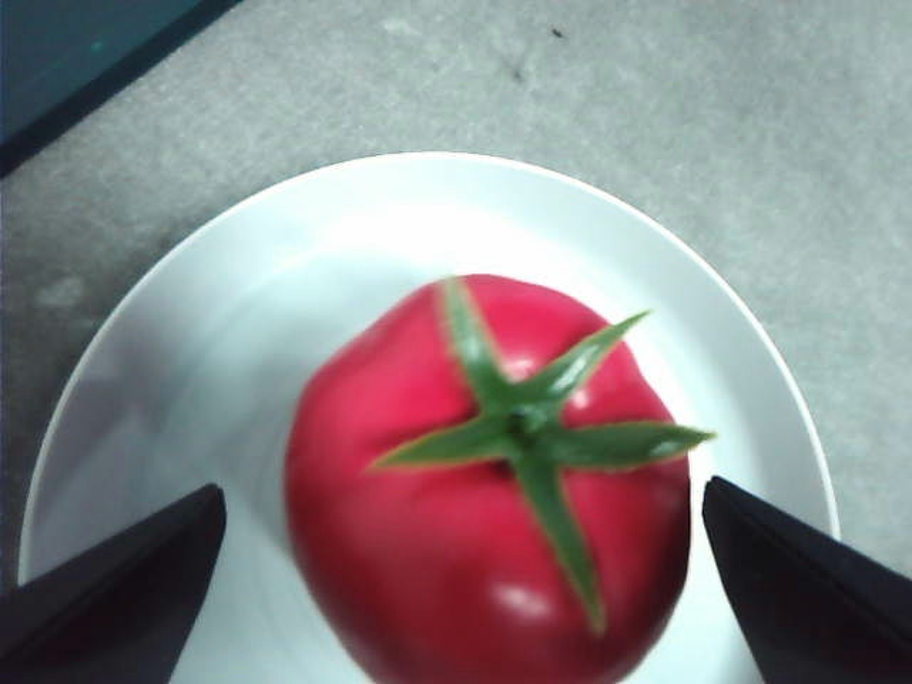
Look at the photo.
The distance from the gripper fingertips to the tomato at pixel (486, 486) is what?
1. 1.0 inches
2. 0.5 inches
1.
What move do the gripper fingers need, in their own frame, to reach the plate at pixel (214, 327)?
1. 2.5 inches to the left / 0.7 inches up / 1.9 inches forward
2. 2.5 inches to the right / 0.7 inches up / 1.9 inches forward
1.
